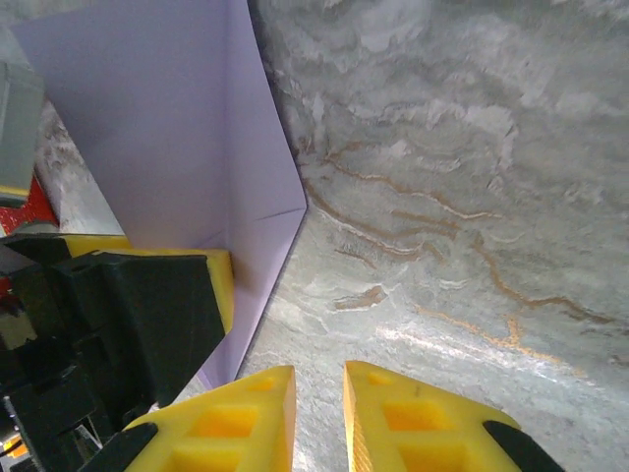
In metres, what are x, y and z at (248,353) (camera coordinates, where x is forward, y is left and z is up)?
(0.195, 0.034, -0.059)

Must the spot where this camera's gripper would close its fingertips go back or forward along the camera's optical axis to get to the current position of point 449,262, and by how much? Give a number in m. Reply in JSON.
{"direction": "forward", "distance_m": 0.024}

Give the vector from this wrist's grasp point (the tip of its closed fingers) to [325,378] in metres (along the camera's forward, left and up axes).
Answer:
(0.068, -0.003, -0.024)

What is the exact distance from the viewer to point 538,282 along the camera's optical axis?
0.335ft

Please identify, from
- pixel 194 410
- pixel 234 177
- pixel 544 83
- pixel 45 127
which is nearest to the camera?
pixel 194 410

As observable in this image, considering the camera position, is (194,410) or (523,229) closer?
(194,410)

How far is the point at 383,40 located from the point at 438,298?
0.269 feet

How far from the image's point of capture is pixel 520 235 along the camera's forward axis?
103 millimetres

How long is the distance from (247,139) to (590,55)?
0.12m

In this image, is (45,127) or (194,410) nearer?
(194,410)

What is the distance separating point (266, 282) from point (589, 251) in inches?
4.80

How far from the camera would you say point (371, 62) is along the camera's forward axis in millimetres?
122

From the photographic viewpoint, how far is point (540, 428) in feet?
0.35

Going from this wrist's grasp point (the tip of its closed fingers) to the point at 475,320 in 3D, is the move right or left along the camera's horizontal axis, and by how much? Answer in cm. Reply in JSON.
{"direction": "right", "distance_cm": 4.7}

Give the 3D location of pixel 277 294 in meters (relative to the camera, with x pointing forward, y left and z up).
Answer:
(0.172, 0.017, -0.026)

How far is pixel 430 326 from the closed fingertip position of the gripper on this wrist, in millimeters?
49

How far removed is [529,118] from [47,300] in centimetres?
14.8

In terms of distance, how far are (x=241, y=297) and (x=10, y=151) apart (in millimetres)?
108

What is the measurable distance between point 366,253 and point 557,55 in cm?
7.8

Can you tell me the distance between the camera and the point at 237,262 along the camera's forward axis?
185 mm

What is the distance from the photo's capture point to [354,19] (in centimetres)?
12.3

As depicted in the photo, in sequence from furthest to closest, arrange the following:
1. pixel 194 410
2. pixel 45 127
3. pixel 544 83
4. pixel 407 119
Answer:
1. pixel 45 127
2. pixel 407 119
3. pixel 544 83
4. pixel 194 410

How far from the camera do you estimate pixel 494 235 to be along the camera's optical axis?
0.11m

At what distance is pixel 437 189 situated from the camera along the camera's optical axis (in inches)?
4.54

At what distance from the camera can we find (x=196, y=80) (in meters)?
0.17

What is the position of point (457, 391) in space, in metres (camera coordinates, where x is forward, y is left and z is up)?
(0.123, -0.046, -0.050)
